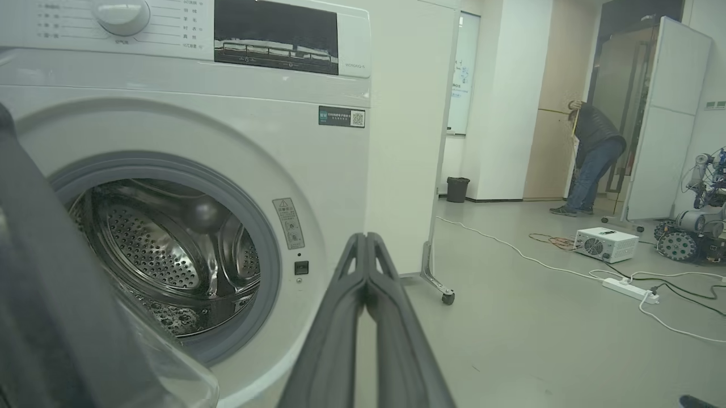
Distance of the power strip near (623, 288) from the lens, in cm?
About 137.7 cm.
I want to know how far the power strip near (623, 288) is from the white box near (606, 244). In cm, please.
Best guess: 48.1 cm.
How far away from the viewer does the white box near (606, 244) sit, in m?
1.758 m or so.
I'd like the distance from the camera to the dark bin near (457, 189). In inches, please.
Roughly 129.1 in.
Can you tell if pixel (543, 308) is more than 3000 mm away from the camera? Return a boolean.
false
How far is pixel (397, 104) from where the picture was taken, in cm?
110.4 cm from the camera.
